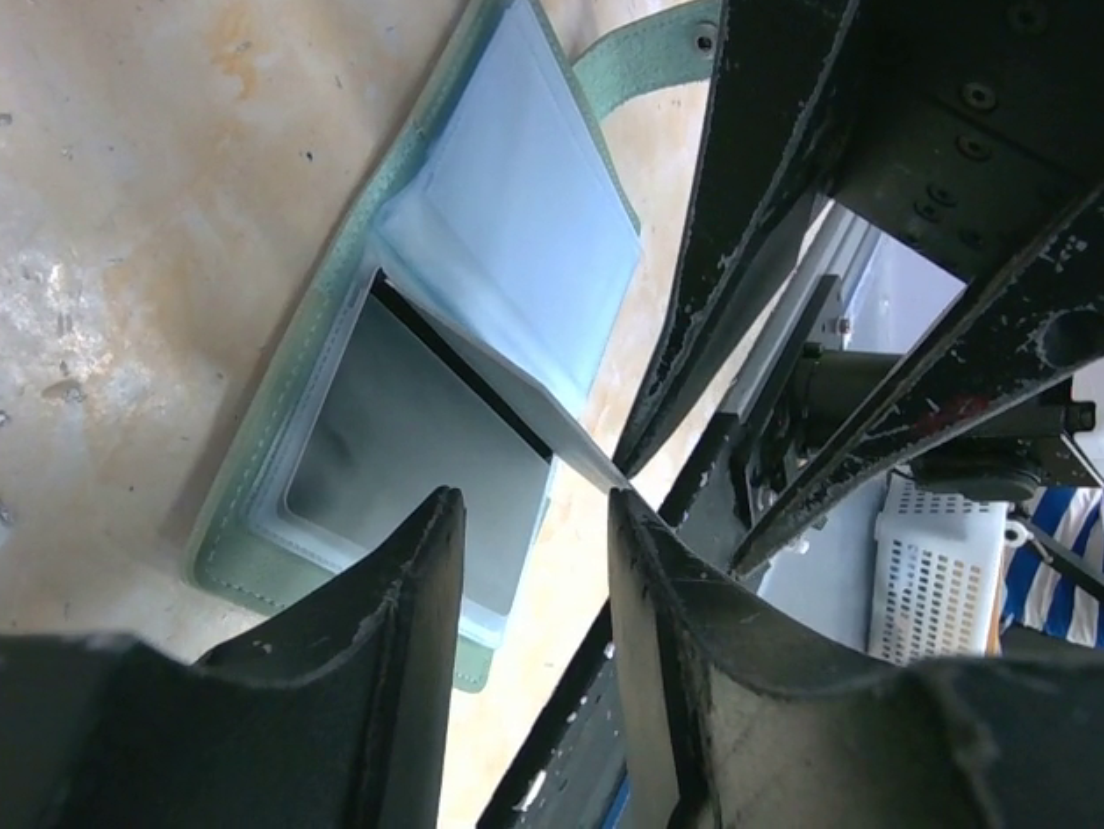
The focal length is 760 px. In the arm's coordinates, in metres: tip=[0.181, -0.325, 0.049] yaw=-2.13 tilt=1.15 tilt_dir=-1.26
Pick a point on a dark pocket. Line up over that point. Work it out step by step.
Dark pocket: pixel (392, 434)
Going straight down, the gripper lands at: (383, 481)
Gap right in the picture ≈ -0.008 m
Gap up in the picture ≈ 0.013 m
Picture right, in the arm's axes = (cos(yaw), sin(yaw)) = (cos(-2.13), sin(-2.13)) = (-0.531, -0.848)
Picture up, in the arm's axes = (-sin(yaw), cos(yaw)) = (0.848, -0.531)
Move = gap right * picture right + gap up * picture up = -0.008 * (-0.531, -0.848) + 0.013 * (0.848, -0.531) = (0.015, 0.000) m
Goal = tip + move = (0.181, -0.325) + (0.015, 0.000) = (0.196, -0.325) m
Distance to move = sqrt(0.015^2 + 0.000^2) = 0.015 m
Already lined up (within 0.02 m)? 0.015 < 0.02, so yes
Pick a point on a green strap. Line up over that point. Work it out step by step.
Green strap: pixel (646, 39)
Going straight down, the gripper lands at: (383, 481)
Gap right in the picture ≈ 0.077 m
Gap up in the picture ≈ 0.116 m
Picture right, in the arm's axes = (cos(yaw), sin(yaw)) = (cos(-2.13), sin(-2.13)) = (-0.531, -0.848)
Picture up, in the arm's axes = (-sin(yaw), cos(yaw)) = (0.848, -0.531)
Move = gap right * picture right + gap up * picture up = 0.077 * (-0.531, -0.848) + 0.116 * (0.848, -0.531) = (0.057, -0.127) m
Goal = tip + move = (0.181, -0.325) + (0.057, -0.127) = (0.238, -0.452) m
Distance to move = sqrt(0.057^2 + (-0.127)^2) = 0.139 m
Already lined up (within 0.02 m)? 0.139 >= 0.02, so no
